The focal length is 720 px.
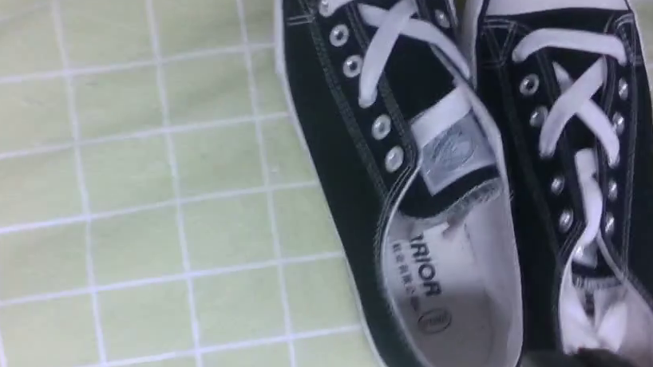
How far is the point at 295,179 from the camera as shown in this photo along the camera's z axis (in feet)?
1.277

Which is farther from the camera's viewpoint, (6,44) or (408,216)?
(6,44)

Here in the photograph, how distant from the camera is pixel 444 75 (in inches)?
12.42

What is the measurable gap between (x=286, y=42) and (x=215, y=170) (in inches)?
3.21

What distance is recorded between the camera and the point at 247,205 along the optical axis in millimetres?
384

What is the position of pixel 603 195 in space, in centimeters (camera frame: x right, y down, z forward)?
(12.1, 0.6, 32.4)

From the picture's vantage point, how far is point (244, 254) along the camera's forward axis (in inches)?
14.91

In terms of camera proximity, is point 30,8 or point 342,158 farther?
point 30,8

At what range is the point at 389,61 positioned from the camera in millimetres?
324

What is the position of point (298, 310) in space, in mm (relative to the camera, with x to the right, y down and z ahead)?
(-15, 67, 374)

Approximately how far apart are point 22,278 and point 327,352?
0.537 feet

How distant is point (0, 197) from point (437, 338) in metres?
0.238

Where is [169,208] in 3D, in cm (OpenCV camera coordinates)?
(-8.4, 1.3, 38.1)

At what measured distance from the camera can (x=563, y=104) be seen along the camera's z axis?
1.088 feet

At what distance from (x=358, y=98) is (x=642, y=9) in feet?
0.637

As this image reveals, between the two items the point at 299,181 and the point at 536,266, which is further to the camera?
the point at 299,181

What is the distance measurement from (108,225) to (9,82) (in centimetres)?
9.7

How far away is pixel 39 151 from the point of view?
384 millimetres

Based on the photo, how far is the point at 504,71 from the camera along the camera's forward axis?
1.144 ft

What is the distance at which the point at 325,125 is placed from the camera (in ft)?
1.107

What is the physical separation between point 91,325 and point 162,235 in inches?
2.33
